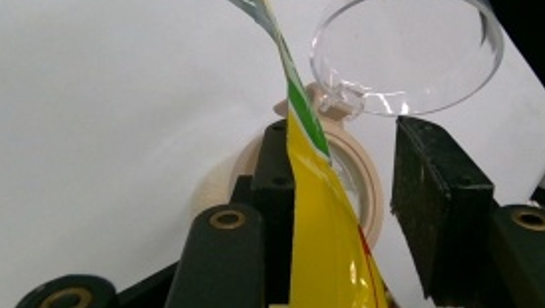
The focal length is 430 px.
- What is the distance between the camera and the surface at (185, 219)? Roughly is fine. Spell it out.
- twenty-seven centimetres
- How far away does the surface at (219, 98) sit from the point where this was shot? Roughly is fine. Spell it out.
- thirty centimetres
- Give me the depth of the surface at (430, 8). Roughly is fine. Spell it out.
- eighteen centimetres
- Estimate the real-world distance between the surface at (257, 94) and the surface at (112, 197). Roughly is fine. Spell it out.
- twelve centimetres
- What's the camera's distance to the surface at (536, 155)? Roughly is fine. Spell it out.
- forty-three centimetres
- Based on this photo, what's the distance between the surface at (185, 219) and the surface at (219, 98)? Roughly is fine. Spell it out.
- nine centimetres
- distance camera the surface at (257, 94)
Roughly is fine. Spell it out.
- thirty-one centimetres
